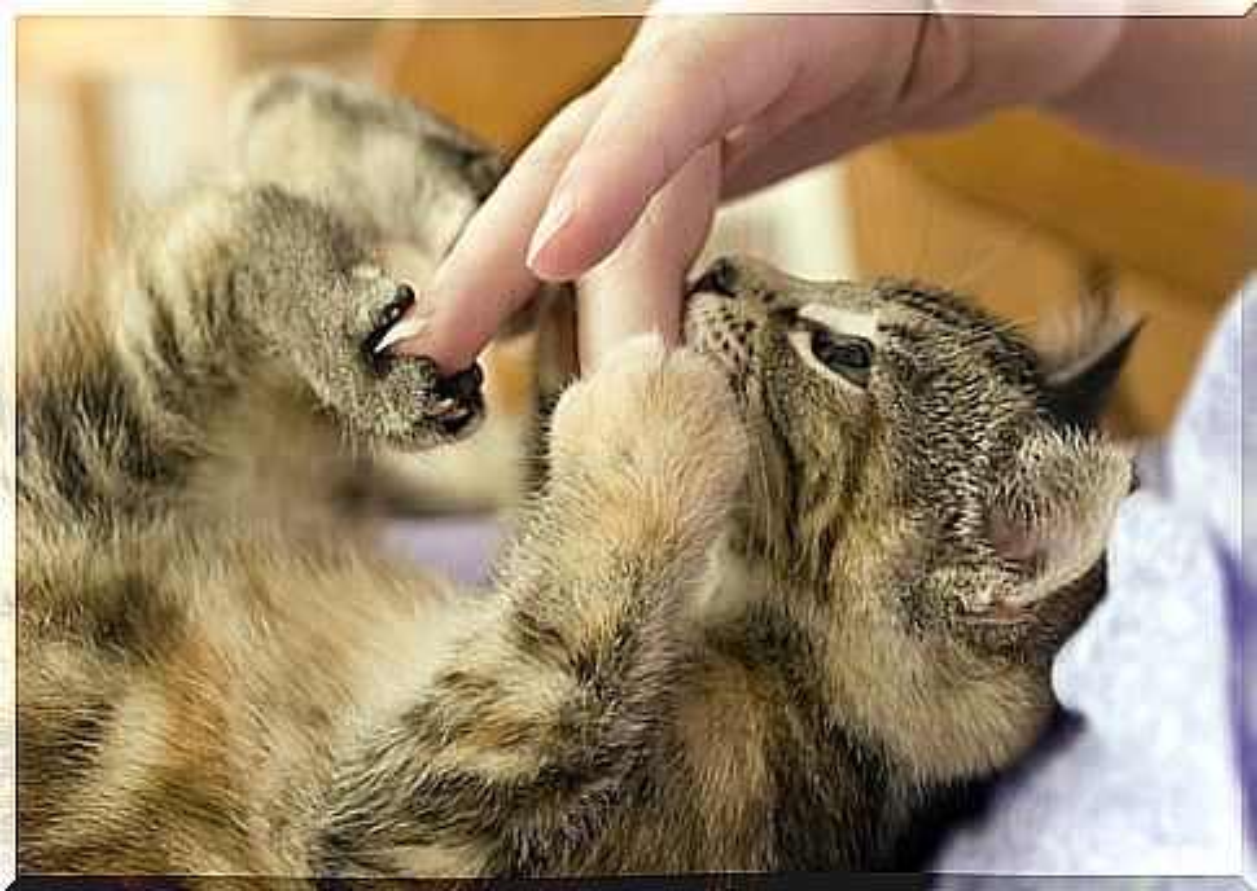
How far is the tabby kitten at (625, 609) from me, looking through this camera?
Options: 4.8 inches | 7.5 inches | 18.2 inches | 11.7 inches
18.2 inches
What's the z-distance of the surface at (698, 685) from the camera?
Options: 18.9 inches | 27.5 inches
18.9 inches
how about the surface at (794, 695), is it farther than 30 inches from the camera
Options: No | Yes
No
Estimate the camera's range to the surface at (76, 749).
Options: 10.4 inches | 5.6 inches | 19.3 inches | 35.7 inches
19.3 inches
